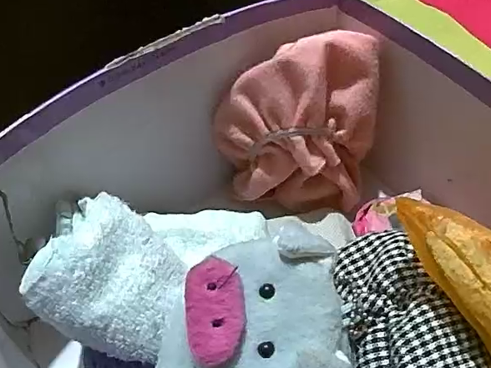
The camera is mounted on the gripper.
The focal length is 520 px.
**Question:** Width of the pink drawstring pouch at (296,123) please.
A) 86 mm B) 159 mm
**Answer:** A

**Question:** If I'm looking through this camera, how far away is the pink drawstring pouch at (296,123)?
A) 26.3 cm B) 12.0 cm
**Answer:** A

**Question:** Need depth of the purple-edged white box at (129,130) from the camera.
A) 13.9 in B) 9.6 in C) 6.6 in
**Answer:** B

